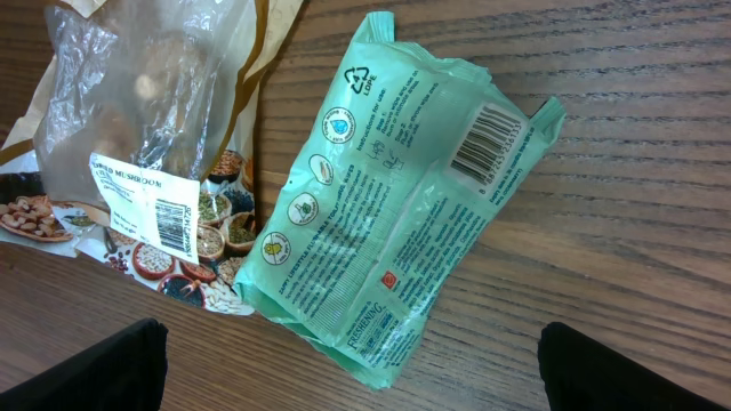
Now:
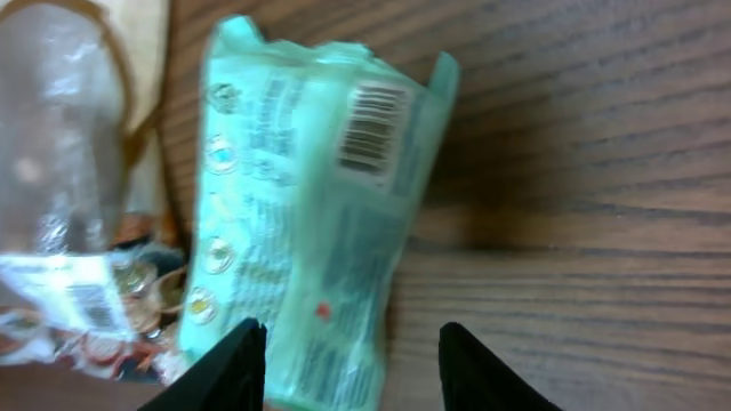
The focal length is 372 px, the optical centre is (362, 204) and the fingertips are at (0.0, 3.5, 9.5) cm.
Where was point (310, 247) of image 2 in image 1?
[395, 224]
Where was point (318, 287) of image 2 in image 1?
[390, 259]
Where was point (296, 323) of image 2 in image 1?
[360, 284]
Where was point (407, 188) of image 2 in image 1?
[500, 199]
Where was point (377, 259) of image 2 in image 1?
[457, 250]
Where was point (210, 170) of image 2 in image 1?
[326, 135]
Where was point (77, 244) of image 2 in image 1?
[176, 165]
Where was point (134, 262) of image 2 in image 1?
[219, 194]
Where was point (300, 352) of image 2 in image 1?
[356, 309]
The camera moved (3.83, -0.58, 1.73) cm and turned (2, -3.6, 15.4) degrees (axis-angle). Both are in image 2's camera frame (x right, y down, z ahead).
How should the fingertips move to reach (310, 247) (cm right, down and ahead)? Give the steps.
Match in image 1: (395, 224)
Lens distortion: small
With the camera's turn undone = (395, 224) rotated by (-2, 3.6, -15.4) degrees = (424, 224)
Disparity in x = 424 - 310 = 114 px
Pixels from centre = 424 - 362 = 62 px
Depth = (focal length × move right - pixels from centre × move ahead) / disparity = (372 × 3.83 - 62 × 1.73) / 114 = (1424.76 - 107.26) / 114 = 1317.5 / 114 = 11.6 cm
Right of the camera = (x - centre x) × depth / focal length = (310 - 362) × 11.6 / 372 = -1.6 cm
Down from the camera = (y - centre y) × depth / focal length = (247 - 204) × 11.6 / 372 = 1.3 cm
From the fingertips = (right, down, depth) - fingertips = (-1.6, 1.3, 11.6) - (0.0, 3.5, 9.5) = (-1.6, -2.2, 2.1) cm
Is that point where the fingertips would close? no
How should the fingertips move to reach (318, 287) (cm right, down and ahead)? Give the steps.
Match in image 1: (390, 259)
Lens distortion: small
With the camera's turn undone = (390, 259) rotated by (-2, 3.6, -15.4) degrees = (429, 260)
Disparity in x = 429 - 318 = 111 px
Pixels from centre = 429 - 362 = 67 px
Depth = (focal length × move right - pixels from centre × move ahead) / disparity = (372 × 3.83 - 67 × 1.73) / 111 = (1424.76 - 115.91) / 111 = 1308.85 / 111 = 11.8 cm
Right of the camera = (x - centre x) × depth / focal length = (318 - 362) × 11.8 / 372 = -1.4 cm
Down from the camera = (y - centre y) × depth / focal length = (287 - 204) × 11.8 / 372 = 2.6 cm
From the fingertips = (right, down, depth) - fingertips = (-1.4, 2.6, 11.8) - (0.0, 3.5, 9.5) = (-1.4, -0.9, 2.3) cm
Is that point where the fingertips would close? no
